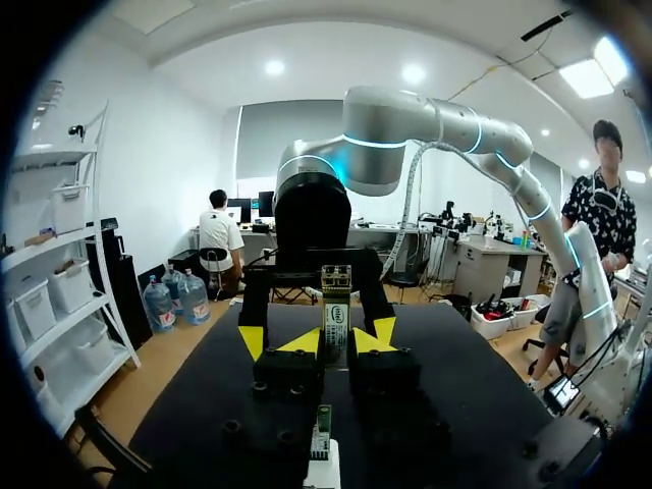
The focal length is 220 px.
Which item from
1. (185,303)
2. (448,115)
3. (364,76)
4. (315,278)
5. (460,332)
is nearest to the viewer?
(315,278)

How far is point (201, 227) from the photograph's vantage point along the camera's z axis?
1951 mm

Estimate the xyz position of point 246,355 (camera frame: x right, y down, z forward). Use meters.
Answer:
(-0.188, 0.222, 0.382)

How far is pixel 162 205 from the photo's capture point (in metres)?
1.742

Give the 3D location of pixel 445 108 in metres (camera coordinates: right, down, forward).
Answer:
(0.174, -0.224, 0.254)

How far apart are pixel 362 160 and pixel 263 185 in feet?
9.532

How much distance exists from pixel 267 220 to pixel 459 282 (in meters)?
2.400

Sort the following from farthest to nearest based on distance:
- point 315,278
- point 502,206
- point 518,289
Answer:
point 502,206 > point 518,289 > point 315,278

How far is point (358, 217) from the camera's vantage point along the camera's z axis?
290.5cm

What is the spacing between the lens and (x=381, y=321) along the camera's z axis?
0.166 meters

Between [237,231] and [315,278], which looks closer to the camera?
[315,278]

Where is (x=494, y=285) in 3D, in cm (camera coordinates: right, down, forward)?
(148.3, 34.2, 158.4)

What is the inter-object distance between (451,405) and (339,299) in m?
0.340

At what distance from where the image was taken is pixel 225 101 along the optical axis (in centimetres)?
227.7

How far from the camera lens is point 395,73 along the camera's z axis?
5.664 ft

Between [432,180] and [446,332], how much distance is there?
281.7 cm

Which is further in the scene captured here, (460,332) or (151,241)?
(151,241)

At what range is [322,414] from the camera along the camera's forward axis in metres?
0.141

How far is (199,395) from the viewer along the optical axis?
247 millimetres

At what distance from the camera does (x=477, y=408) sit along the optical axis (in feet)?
0.745

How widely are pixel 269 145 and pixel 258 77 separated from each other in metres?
1.055

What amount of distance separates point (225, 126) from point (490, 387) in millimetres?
3837

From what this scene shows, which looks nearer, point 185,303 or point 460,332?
point 460,332
